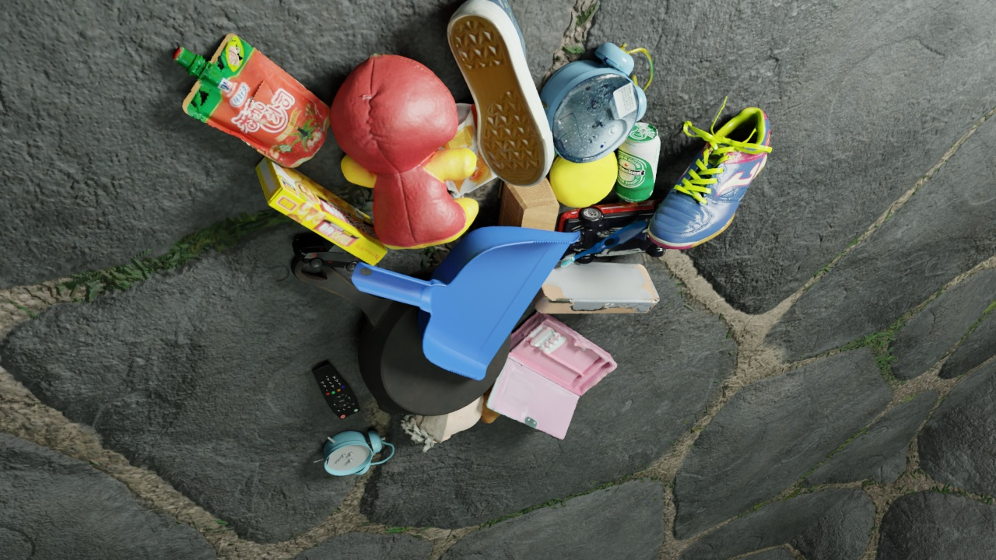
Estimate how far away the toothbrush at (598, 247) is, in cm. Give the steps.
Edges: (560, 267), (647, 222)
Real size parallel to the image plane: about 13.4 cm
Size in the image = sqrt((647 - 560)^2 + (267 - 222)^2) = 98 px
Focal length: about 710 px
Depth = focal length * real size / size in the image = 710 * 13.4 / 98 = 97.1 cm
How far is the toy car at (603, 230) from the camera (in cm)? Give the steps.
Edges: (561, 259), (664, 249)
Real size parallel to the image plane: about 14.6 cm
Size in the image = sqrt((664 - 561)^2 + (259 - 249)^2) = 103 px
Depth = focal length * real size / size in the image = 710 * 14.6 / 103 = 100.6 cm
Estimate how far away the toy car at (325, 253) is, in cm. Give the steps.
Edges: (291, 243), (353, 268)
Real size parallel to the image plane: about 7.8 cm
Size in the image = sqrt((353 - 291)^2 + (268 - 243)^2) = 67 px
Depth = focal length * real size / size in the image = 710 * 7.8 / 67 = 82.7 cm
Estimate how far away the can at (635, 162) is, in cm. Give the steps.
Edges: (643, 122), (631, 202)
Real size parallel to the image plane: about 10.7 cm
Size in the image = sqrt((643 - 631)^2 + (202 - 122)^2) = 81 px
Depth = focal length * real size / size in the image = 710 * 10.7 / 81 = 93.8 cm
